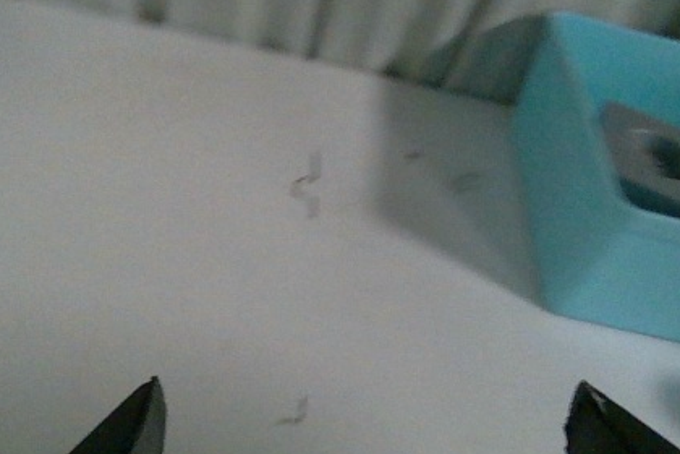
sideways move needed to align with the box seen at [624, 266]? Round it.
right 0.19 m
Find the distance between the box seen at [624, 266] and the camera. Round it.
0.38 m
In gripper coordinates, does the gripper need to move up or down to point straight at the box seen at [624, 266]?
down
